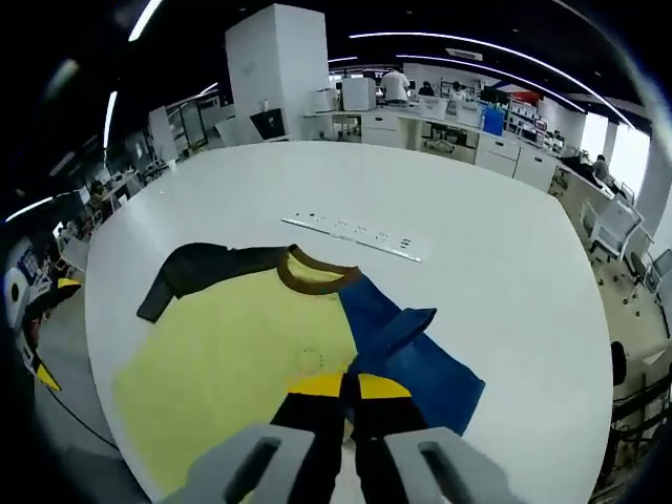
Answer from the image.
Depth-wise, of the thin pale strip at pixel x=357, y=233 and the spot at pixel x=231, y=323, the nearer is the spot at pixel x=231, y=323.
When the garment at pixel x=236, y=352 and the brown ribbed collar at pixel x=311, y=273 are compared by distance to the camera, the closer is the garment.
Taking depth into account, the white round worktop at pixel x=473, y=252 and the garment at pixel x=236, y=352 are forty centimetres apart.
